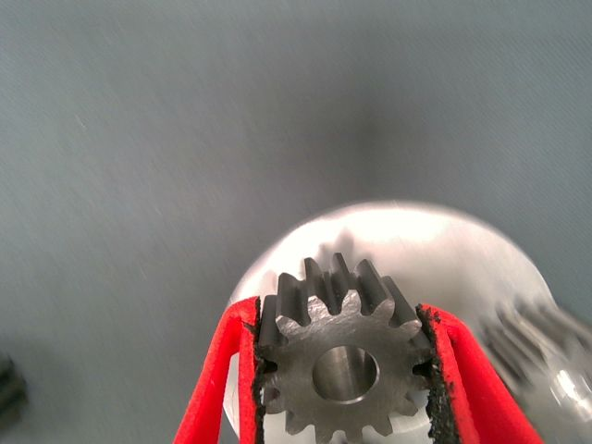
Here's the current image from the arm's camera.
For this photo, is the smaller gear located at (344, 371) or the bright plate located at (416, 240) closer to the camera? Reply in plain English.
The nearer one is the smaller gear.
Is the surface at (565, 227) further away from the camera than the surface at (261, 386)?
Yes.
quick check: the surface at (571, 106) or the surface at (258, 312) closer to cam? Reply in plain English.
The surface at (258, 312), I think.
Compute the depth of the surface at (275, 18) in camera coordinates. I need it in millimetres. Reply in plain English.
I'd estimate 123mm.
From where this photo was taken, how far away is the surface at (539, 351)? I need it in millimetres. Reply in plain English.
I'd say 128mm.
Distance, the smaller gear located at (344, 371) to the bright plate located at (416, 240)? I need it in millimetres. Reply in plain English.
Looks like 68mm.
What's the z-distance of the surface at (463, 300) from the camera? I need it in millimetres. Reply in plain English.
Depth: 146mm.
